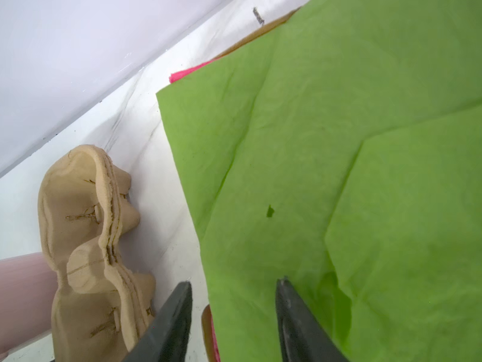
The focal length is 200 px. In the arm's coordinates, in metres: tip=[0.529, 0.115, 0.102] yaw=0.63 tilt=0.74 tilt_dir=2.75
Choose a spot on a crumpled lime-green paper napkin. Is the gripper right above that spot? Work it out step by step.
Crumpled lime-green paper napkin: pixel (352, 157)
Where the gripper would land: (246, 276)
Gap right in the image ~ 0.057 m
Gap up in the image ~ 0.060 m
Image right, in the arm's axes = (cos(yaw), sin(yaw)) = (cos(0.63), sin(0.63)) = (0.808, 0.589)
Image up, in the arm's axes = (-sin(yaw), cos(yaw)) = (-0.589, 0.808)
Move = gap right * image right + gap up * image up = 0.057 * (0.808, 0.589) + 0.060 * (-0.589, 0.808) = (0.011, 0.082) m
Goal = tip + move = (0.529, 0.115) + (0.011, 0.082) = (0.540, 0.197) m
Distance to move = sqrt(0.011**2 + 0.082**2) = 0.083 m
Lined up (within 0.02 m)? 0.083 >= 0.02, so no
